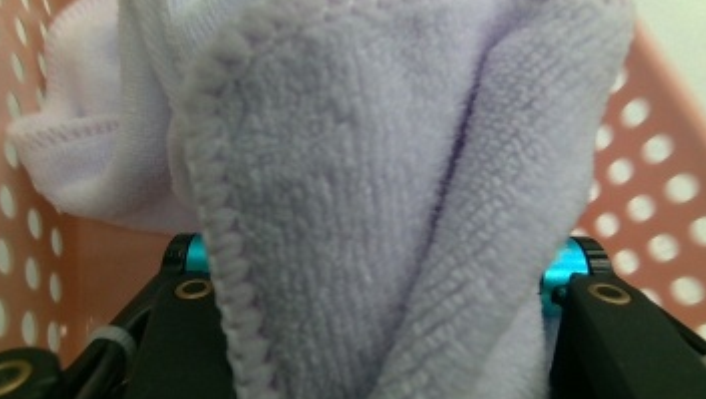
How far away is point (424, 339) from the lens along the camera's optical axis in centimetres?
5.7

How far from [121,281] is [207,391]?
0.124 m

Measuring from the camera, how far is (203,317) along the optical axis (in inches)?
2.65

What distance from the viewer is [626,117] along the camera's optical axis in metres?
0.162

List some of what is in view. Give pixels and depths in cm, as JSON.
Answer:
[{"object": "towel", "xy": [360, 205], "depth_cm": 5.6}]

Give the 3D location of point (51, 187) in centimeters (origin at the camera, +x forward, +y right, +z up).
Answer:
(10.9, -7.9, 0.3)

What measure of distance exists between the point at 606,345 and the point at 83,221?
0.566 feet

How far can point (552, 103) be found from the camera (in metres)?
0.057

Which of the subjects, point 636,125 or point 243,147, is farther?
point 636,125

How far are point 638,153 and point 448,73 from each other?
0.443 ft

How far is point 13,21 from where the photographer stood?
0.132 metres

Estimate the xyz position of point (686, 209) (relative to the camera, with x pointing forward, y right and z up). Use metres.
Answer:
(0.146, 0.109, -0.003)

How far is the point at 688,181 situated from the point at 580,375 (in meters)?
0.110

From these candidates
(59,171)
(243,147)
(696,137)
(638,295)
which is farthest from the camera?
(696,137)

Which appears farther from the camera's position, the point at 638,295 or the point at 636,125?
the point at 636,125

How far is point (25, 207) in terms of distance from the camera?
10.9cm

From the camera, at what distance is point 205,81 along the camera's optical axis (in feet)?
0.172

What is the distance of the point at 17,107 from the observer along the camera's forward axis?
4.47 inches
